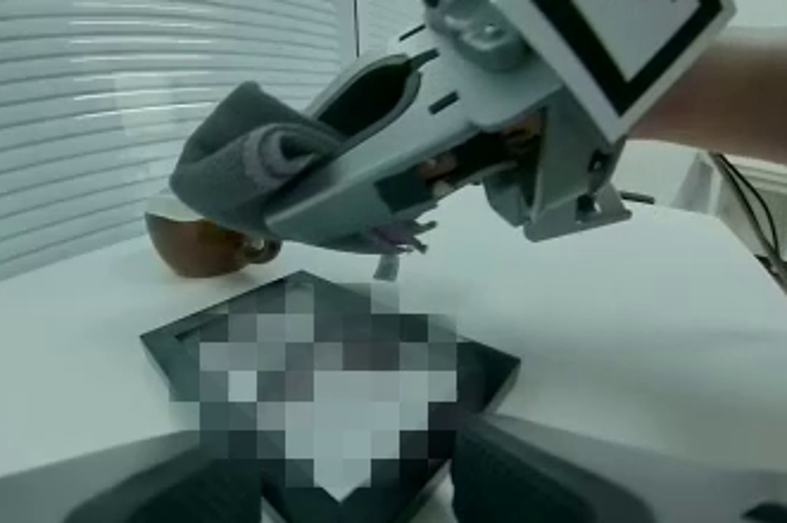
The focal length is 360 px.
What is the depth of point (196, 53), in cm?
42.2
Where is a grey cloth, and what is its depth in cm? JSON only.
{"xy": [250, 146], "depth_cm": 12.3}
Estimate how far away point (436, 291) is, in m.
0.260
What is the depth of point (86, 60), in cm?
32.3
